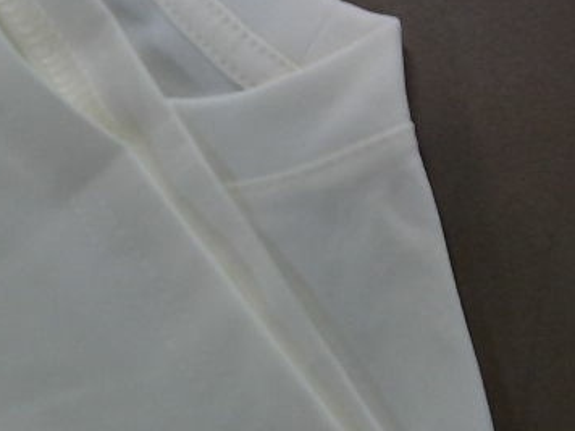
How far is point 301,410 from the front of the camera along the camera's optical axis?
6.40 inches

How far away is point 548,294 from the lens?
0.490 feet

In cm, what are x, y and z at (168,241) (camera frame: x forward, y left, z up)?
(17.0, 2.6, -0.6)

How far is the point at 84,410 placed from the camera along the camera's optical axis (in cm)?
17.4

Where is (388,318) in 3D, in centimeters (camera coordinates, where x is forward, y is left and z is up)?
(15.8, -2.1, -2.2)

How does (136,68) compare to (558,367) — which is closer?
(558,367)

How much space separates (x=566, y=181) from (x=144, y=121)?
0.093 m

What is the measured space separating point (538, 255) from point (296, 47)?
68 mm

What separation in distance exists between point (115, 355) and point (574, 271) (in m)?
0.100

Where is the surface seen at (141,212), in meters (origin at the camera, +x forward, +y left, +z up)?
(0.172, 0.032, 0.001)

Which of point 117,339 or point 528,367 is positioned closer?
point 528,367

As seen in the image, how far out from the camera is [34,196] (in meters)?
0.179

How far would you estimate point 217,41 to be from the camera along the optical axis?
16.8 centimetres

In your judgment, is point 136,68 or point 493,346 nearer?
point 493,346

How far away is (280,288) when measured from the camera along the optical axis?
6.45 inches

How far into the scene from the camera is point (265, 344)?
16.5 cm

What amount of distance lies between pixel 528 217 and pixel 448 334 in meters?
0.030

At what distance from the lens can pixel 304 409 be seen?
16.2 cm

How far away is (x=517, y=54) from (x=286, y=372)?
0.274 feet

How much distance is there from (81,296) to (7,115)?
46 millimetres

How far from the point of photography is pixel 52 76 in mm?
178
